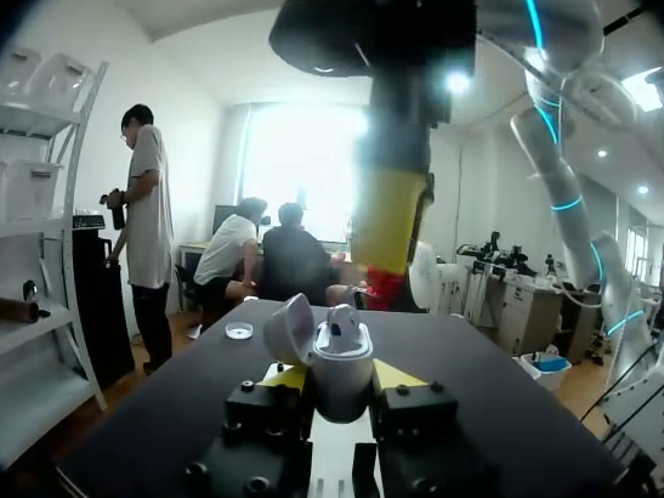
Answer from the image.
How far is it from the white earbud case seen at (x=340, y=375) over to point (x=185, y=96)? 2.95 metres
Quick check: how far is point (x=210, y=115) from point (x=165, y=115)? 0.81 metres
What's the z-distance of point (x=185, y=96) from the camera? 1.99 metres
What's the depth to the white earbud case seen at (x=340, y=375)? 0.09 metres
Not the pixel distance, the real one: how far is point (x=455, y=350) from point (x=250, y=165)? 3.09 metres
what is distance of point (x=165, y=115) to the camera 1.81 metres
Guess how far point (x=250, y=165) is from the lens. 2.98 metres
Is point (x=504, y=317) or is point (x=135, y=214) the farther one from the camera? Point (x=504, y=317)
